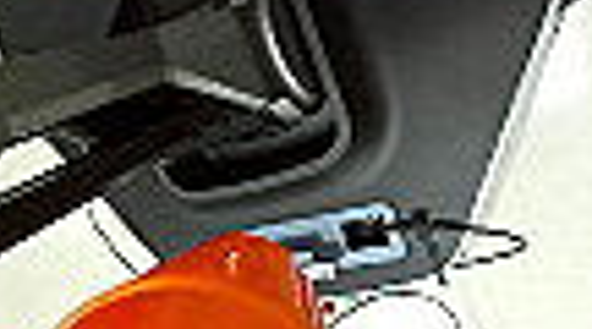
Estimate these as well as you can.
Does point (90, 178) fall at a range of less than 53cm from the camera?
Yes.
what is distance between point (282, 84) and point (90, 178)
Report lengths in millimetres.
The distance is about 162mm.
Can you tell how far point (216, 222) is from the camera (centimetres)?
Estimated at 51.5cm.
